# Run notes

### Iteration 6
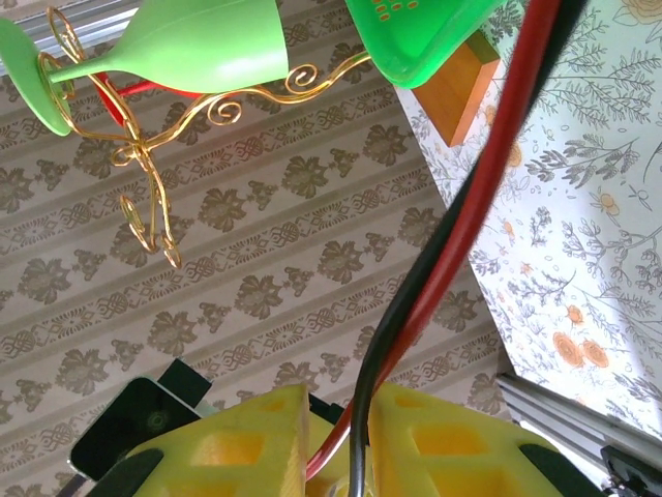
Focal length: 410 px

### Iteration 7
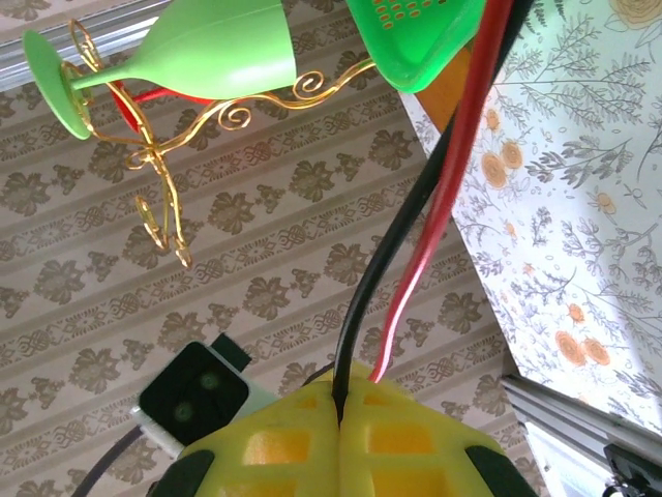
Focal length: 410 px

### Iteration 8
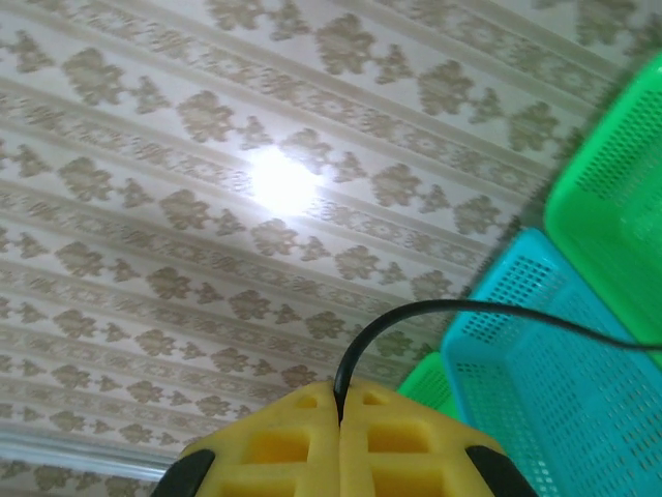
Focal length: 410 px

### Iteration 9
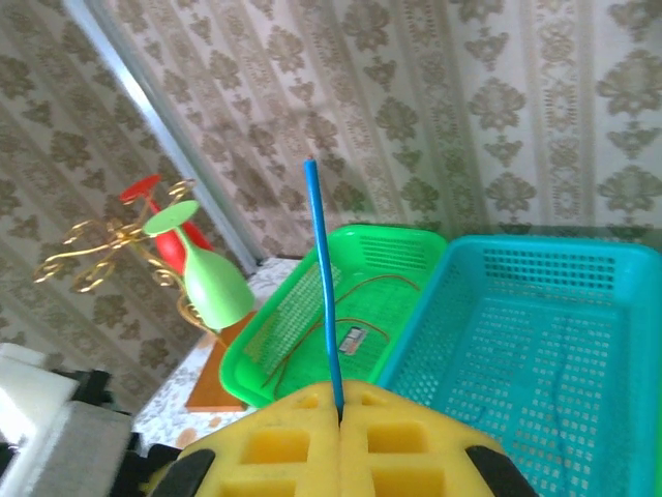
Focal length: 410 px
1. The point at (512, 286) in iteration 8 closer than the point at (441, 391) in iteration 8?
yes
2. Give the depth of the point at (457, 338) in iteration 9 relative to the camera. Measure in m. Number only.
0.598
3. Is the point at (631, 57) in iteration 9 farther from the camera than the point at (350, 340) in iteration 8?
no
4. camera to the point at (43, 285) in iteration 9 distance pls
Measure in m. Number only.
0.687
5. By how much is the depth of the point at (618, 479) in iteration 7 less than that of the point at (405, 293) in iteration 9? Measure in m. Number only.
0.323
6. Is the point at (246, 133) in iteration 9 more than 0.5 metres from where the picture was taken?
yes
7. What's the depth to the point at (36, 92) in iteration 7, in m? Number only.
0.605
